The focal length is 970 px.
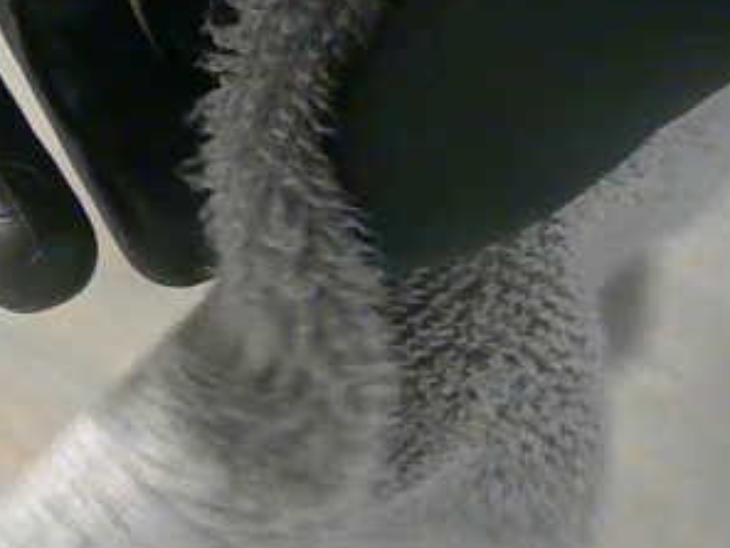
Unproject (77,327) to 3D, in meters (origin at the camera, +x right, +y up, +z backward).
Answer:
(-0.172, -0.032, -0.567)

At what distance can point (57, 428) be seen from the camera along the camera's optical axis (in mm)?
563

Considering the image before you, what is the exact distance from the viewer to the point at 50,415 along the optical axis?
1.843 ft

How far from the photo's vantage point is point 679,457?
0.589 metres

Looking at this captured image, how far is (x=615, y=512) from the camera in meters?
0.582

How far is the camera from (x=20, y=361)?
56.3cm

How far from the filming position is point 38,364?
1.850 feet

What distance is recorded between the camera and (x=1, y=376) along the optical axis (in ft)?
1.843

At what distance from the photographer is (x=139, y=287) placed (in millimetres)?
571

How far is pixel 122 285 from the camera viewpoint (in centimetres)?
57.0
